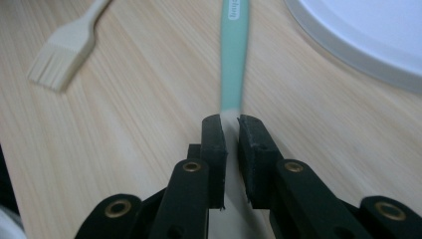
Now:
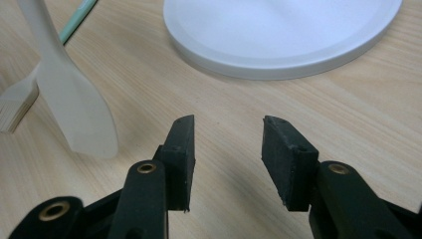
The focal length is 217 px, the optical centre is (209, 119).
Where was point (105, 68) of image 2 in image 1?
[185, 24]
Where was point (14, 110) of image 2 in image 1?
[66, 61]
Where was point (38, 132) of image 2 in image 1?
[95, 99]
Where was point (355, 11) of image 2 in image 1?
out of view
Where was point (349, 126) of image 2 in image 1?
out of view
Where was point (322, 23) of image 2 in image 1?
out of view
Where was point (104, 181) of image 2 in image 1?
hidden
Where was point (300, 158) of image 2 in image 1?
on the gripper
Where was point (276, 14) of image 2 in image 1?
out of view
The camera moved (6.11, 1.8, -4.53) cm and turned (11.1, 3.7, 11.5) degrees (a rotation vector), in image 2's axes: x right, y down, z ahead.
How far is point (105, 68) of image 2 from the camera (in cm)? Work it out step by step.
In image 1: (185, 24)
Lens distortion: small
Without the rotation = (185, 24) rotated by (-11.1, -3.7, -11.5) degrees = (159, 77)
Parallax in x = 159 - 105 = 54 px
Pixels from centre = 159 - 209 = -50 px
Depth = (focal length * move right - pixels from centre * move ahead) / parallax = (217 * 6.11 - (-50) * (-4.53)) / 54 = (1325.87 - 226.5) / 54 = 1099.37 / 54 = 20.4 cm
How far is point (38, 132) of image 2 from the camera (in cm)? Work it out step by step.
In image 1: (95, 99)
Lens distortion: small
Without the rotation = (95, 99) rotated by (-11.1, -3.7, -11.5) degrees = (78, 167)
Parallax in x = 78 - 38 = 40 px
Pixels from centre = 78 - 209 = -131 px
Depth = (focal length * move right - pixels from centre * move ahead) / parallax = (217 * 6.11 - (-131) * (-4.53)) / 40 = (1325.87 - 593.43) / 40 = 732.44 / 40 = 18.3 cm
